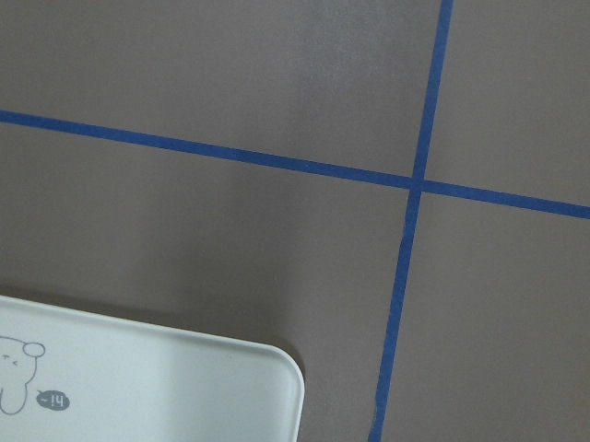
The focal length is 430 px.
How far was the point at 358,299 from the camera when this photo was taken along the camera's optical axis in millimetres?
350

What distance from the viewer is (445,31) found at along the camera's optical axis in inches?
13.90

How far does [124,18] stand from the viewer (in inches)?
14.29

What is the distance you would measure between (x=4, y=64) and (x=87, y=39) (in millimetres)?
76

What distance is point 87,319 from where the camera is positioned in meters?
0.35

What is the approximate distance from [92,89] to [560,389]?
46.1cm

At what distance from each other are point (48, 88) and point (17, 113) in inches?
1.34

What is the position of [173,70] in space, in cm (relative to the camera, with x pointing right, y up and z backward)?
(-10.3, 12.6, -36.0)

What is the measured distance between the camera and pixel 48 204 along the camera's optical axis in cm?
36.1

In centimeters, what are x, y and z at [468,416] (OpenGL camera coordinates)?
(14.1, -16.0, -34.4)

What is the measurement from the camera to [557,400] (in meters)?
0.34

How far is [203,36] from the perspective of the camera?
0.36 m

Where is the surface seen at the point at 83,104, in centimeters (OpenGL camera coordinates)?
(-18.1, 9.8, -36.2)

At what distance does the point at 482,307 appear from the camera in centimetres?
34.6

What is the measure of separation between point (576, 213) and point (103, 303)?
39.8cm

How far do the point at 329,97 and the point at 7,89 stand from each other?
27.7 centimetres

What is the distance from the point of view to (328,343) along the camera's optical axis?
0.35 m

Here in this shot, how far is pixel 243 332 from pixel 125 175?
16.6cm
